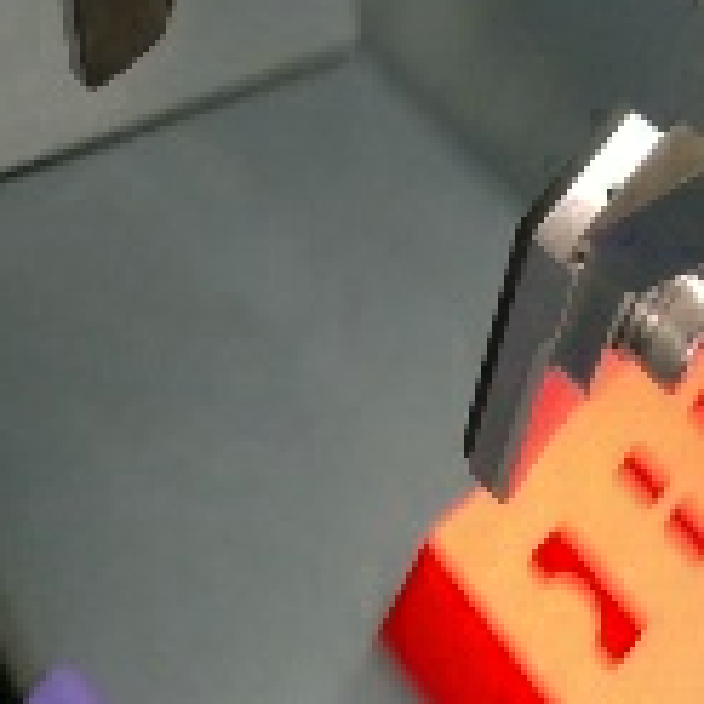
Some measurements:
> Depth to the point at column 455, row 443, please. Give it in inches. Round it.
Roughly 17in.
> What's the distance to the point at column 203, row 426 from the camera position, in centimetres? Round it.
About 38cm.
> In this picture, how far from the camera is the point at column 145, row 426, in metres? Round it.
I'd say 0.37m.
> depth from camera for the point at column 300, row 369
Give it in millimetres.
Approximately 427mm.
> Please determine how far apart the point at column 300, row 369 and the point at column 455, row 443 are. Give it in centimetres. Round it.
Somewhere around 8cm.
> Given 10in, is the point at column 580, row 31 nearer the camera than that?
No.
